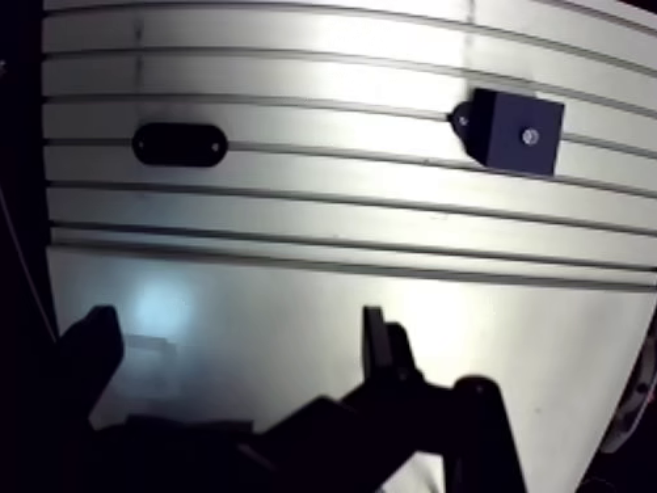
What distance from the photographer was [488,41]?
0.479 metres

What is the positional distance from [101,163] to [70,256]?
119 mm

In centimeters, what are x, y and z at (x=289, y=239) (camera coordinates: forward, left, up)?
(55.9, 4.4, 0.8)

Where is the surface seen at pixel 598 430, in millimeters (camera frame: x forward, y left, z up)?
(654, -416, -281)

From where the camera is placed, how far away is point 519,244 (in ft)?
1.839

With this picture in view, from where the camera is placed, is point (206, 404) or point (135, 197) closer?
point (135, 197)

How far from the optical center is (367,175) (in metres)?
0.531

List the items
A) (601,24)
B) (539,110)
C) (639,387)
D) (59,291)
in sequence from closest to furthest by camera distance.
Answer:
(539,110) → (601,24) → (59,291) → (639,387)

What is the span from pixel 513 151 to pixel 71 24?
483mm

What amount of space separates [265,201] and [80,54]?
27.2cm

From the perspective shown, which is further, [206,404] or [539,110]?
[206,404]

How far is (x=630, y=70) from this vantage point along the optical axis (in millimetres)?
486

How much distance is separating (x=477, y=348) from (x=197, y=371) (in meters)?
0.351

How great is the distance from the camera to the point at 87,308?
0.567 metres

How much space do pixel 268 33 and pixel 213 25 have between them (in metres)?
0.058

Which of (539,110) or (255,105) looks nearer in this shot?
(539,110)

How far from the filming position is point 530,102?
0.436 metres

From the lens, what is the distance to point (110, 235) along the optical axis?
54.9 cm

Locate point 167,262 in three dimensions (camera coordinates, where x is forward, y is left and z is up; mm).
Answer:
(548, 182, -18)

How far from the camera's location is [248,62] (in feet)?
1.596

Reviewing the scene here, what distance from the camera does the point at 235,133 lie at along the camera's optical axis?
513 mm

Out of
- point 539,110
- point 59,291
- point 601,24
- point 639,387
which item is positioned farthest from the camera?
point 639,387

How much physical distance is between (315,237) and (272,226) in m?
0.049
